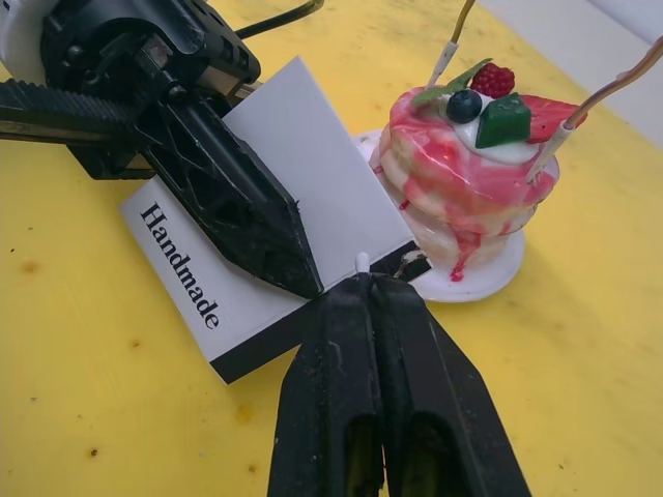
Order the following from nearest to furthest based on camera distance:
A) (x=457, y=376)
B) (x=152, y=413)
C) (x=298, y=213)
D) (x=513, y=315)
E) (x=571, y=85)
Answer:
(x=457, y=376) < (x=298, y=213) < (x=152, y=413) < (x=513, y=315) < (x=571, y=85)

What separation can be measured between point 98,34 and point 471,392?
5.10 inches

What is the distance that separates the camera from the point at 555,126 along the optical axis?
17.1 cm

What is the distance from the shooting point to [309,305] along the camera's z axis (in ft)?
0.42

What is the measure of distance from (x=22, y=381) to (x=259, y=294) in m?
0.10

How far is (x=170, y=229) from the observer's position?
0.14m

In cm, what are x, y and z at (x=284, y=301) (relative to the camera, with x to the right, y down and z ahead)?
(-1.4, 1.7, 13.0)

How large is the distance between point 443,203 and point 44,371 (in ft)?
0.56

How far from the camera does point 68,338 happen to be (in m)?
0.16

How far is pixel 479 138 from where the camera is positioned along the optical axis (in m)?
0.17

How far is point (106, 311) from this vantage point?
164mm

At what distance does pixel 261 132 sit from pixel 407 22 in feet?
1.06

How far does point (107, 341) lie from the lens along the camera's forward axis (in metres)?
0.16

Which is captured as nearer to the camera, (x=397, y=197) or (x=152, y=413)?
(x=152, y=413)

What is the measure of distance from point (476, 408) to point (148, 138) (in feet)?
0.37

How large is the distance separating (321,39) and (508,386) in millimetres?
284

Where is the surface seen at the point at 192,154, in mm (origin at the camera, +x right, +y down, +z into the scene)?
(-40, -27, 118)

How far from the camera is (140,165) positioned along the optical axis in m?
0.14

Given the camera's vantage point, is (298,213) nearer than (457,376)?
No

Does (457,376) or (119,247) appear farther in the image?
(119,247)

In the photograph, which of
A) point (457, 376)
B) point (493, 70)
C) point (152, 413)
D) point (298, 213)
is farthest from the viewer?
point (493, 70)

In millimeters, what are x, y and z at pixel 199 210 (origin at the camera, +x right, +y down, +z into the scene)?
(-39, -11, 120)

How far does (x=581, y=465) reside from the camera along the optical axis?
177mm
